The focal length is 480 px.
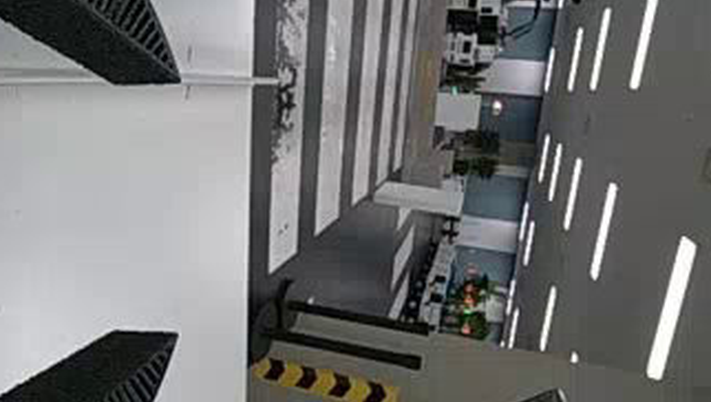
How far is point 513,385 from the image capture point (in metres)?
2.64

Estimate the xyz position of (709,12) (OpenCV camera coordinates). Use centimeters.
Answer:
(292.8, -156.4, 398.5)

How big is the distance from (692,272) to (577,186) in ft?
15.12

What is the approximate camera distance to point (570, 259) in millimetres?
7604

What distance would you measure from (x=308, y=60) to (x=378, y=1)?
1.70 metres

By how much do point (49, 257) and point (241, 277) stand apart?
1.076 feet

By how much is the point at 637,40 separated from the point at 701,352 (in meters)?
4.14

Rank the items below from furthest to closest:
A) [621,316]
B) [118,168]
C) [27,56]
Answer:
[621,316] > [118,168] > [27,56]

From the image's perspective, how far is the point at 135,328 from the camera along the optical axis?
463mm

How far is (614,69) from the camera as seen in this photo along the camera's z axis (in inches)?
262.50

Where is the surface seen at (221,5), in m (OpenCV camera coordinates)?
(-0.153, -0.223, 0.545)

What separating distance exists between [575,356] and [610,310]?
140.6 cm

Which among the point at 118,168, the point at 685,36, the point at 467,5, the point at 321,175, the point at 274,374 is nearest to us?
the point at 118,168

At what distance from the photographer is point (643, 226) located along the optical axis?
4.71 metres

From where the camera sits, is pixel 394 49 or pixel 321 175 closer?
pixel 321 175

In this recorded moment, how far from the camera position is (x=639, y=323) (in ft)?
14.61

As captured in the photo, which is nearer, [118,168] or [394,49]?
[118,168]

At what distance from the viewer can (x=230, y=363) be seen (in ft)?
2.18

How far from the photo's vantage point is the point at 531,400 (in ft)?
5.90

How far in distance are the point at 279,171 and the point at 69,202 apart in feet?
7.36

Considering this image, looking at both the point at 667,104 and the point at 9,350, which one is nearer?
the point at 9,350

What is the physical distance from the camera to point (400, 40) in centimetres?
527.3

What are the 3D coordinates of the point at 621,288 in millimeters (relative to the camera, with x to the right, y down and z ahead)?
(2834, 933, 5105)
